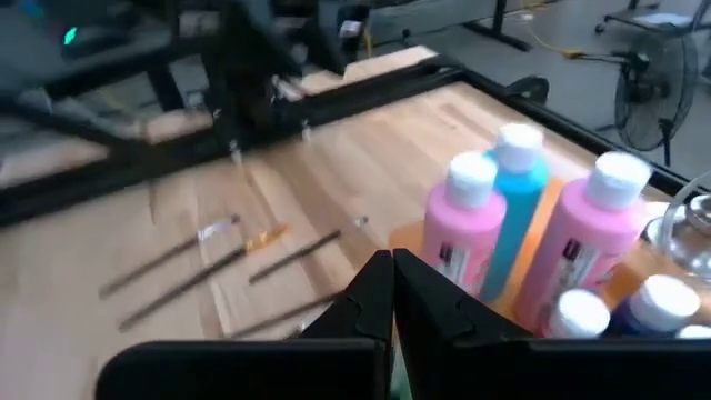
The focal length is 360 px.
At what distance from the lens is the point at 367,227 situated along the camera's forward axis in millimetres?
405

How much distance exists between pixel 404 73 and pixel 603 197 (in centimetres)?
51.2

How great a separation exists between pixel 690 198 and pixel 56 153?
0.789 metres

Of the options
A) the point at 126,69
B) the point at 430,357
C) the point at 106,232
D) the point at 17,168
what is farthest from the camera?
the point at 126,69

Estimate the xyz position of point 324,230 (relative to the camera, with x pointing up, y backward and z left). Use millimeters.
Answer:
(-33, -404, 43)

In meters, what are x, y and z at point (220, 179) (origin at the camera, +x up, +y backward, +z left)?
(0.029, -0.483, 0.192)

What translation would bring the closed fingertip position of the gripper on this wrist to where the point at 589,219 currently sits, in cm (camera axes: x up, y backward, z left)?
(0.7, -10.3, -12.3)

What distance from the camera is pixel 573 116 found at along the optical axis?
84.60 inches

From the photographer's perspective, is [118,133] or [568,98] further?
[568,98]

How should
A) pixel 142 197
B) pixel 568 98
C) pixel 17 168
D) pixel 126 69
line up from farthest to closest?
pixel 568 98 > pixel 126 69 > pixel 17 168 > pixel 142 197

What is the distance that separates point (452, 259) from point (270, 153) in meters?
0.362

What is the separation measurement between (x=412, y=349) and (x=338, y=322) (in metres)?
0.026

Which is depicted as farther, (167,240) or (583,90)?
(583,90)

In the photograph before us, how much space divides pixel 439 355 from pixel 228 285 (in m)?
0.335

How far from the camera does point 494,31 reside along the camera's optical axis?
3162 millimetres

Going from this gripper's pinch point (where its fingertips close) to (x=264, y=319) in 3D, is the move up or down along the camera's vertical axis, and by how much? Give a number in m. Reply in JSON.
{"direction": "down", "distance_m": 0.090}

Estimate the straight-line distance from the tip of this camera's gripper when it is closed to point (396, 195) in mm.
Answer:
336

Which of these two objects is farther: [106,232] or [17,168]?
[17,168]

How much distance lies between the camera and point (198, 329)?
32.3 centimetres

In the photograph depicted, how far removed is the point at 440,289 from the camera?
0.076 m

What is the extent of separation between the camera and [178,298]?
34.8 cm

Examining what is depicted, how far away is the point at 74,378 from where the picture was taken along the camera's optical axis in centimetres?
29.6

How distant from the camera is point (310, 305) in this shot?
0.335 m

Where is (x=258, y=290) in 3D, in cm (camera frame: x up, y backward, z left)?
(-8.7, -35.0, 10.3)

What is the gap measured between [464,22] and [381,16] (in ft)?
2.783

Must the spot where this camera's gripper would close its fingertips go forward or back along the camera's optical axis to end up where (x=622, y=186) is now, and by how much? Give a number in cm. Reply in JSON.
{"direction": "forward", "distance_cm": 9.2}

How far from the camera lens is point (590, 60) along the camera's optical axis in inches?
106.35
